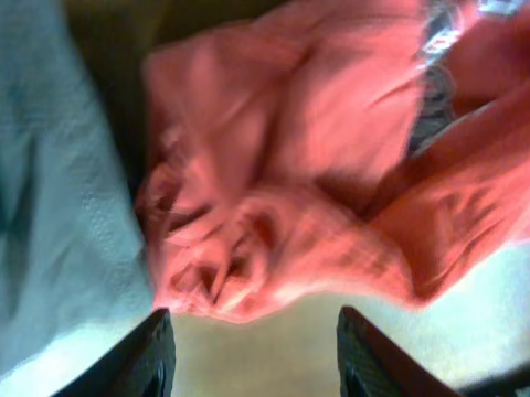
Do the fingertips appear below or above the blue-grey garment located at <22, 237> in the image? below
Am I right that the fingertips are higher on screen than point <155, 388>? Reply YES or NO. YES
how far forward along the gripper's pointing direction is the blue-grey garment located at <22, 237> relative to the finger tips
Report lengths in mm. 44 millimetres
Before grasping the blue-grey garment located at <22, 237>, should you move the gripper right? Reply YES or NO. NO
